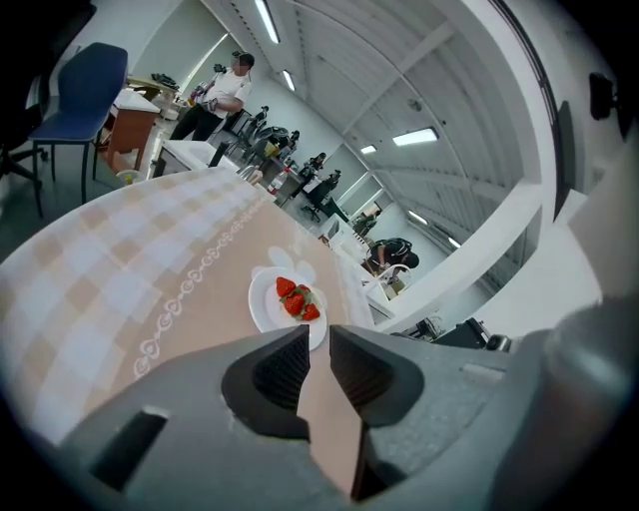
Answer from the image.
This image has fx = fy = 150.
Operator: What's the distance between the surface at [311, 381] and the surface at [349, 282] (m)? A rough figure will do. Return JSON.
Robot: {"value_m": 0.35}
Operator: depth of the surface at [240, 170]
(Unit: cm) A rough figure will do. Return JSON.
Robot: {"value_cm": 81}
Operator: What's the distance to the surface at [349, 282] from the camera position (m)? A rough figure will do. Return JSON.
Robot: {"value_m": 0.50}
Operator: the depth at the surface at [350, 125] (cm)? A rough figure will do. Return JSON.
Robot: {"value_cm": 360}
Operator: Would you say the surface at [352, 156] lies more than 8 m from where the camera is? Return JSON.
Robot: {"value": false}
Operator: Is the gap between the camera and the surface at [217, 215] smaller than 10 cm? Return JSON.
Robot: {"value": false}
